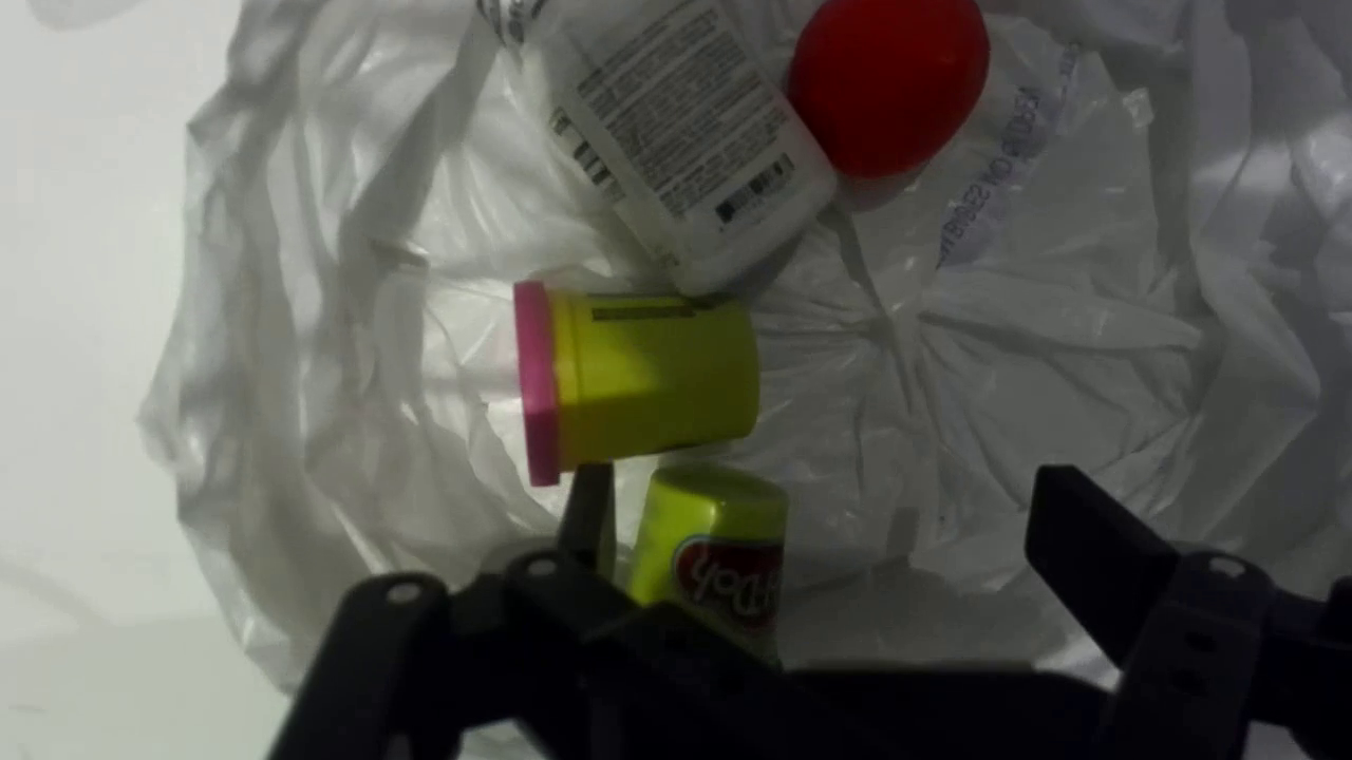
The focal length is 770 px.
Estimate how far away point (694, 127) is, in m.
0.150
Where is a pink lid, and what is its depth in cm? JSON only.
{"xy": [528, 293], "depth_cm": 17.3}
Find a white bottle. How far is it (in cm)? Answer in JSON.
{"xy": [682, 133], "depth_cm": 15.0}
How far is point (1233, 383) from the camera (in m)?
0.208
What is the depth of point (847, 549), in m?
0.225
